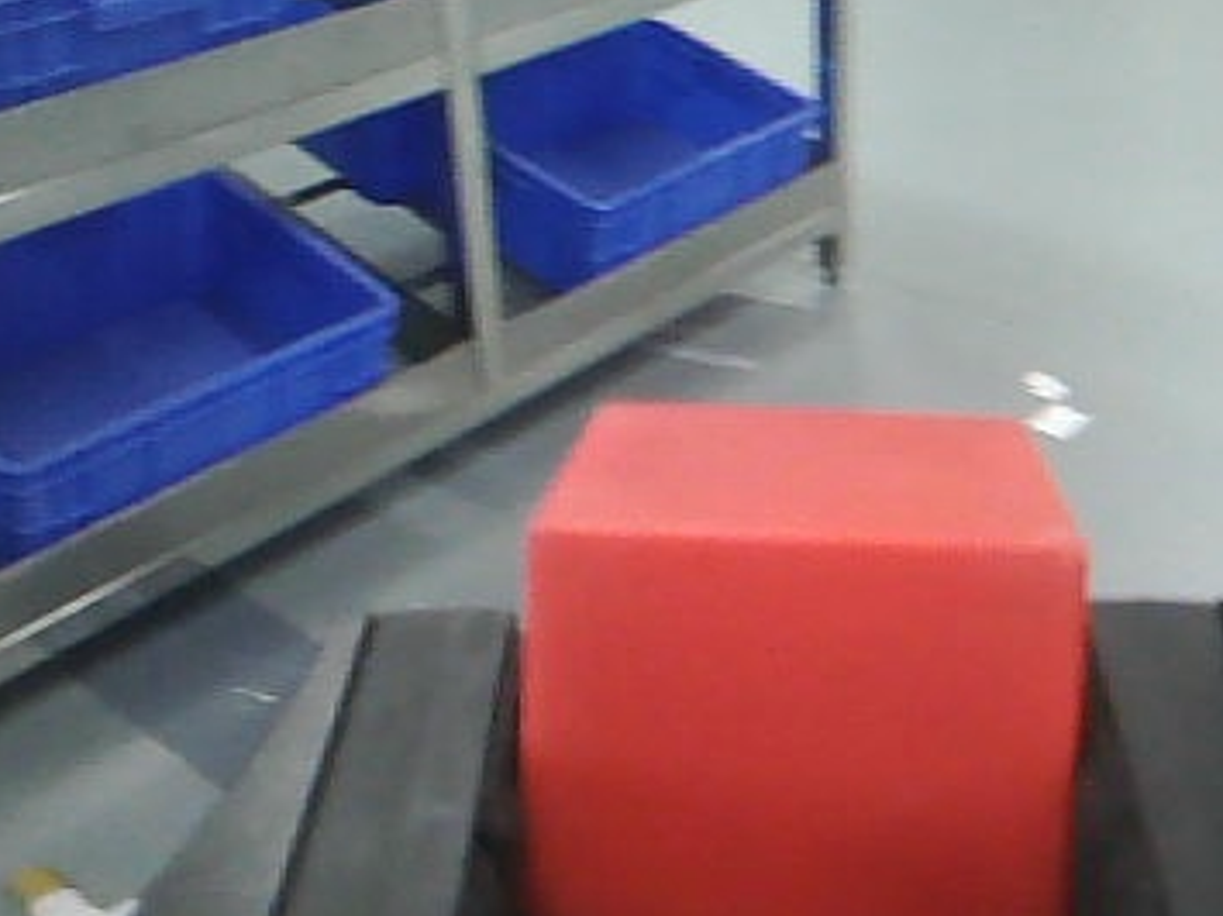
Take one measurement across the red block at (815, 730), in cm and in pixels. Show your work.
Actual span: about 3.2 cm
Endpoints: (525, 718), (1076, 741)
Apparent span = sqrt((1076 - 525)^2 + (741 - 718)^2) = 551 px
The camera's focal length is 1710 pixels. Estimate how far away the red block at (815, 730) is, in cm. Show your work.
Depth = focal length * actual span / apparent span = 1710 * 3.2 / 551 = 9.9 cm
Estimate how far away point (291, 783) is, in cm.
9.4
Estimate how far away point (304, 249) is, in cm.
180.6
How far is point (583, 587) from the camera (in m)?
0.097
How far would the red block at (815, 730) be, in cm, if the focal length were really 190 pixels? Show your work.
Depth = focal length * actual span / apparent span = 190 * 3.2 / 551 = 1.1 cm
